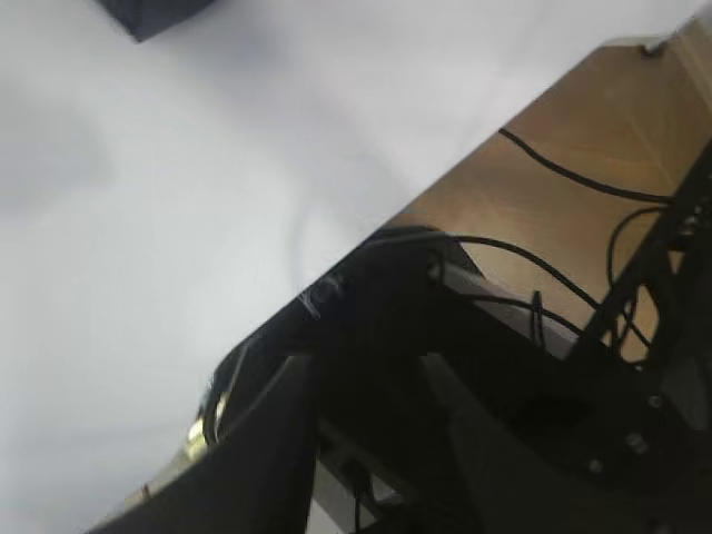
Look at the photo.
Input: How far away from the viewer does the point at x=309, y=415 sit? Use centimeters.
Output: 10.2cm.
Input: If I drew a straight line from the point at x=318, y=60 to the point at x=21, y=471, how long would it be? Use centimeters.
Output: 24.9cm.
Input: What's the depth of the point at x=21, y=471 in this frame? Use centimeters.
Output: 25.6cm.
Input: Which one is deeper in the image, the point at x=278, y=502 or the point at x=145, y=352?
Output: The point at x=145, y=352.
Input: How far away does the point at x=318, y=60 sit from the point where this was shot? Use centimeters.
Output: 29.7cm.
Input: Quick one: depth of the point at x=61, y=94? Use centimeters.
Output: 26.4cm.
